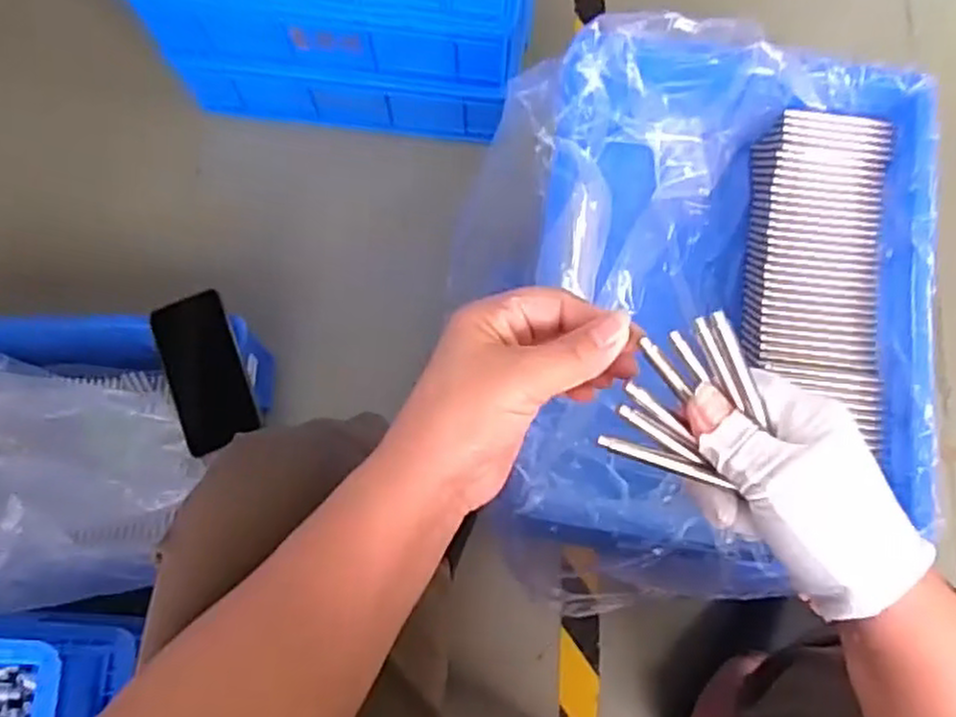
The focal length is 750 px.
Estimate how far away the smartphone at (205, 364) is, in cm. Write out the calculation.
Edge pixels: (179, 299), (227, 445)
True size parallel to the image plane ≈ 15.5 cm
Size in pixels = √((227 - 179)² + (445 - 299)²) = 154 px
Depth = focal length × true size / size in pixels = 750 × 15.5 / 154 = 75.5 cm
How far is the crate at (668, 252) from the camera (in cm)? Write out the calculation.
Edge pixels: (699, 19), (699, 547)
True size parallel to the image plane ≈ 44.5 cm
Size in pixels = 547 - 19 = 528 px
Depth = focal length × true size / size in pixels = 750 × 44.5 / 528 = 63.2 cm
